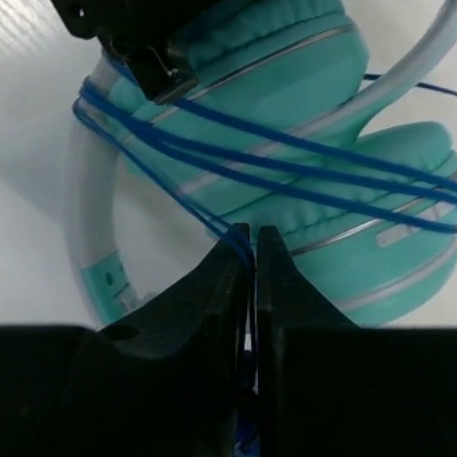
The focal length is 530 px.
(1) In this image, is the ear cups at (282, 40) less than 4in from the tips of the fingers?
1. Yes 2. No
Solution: 1
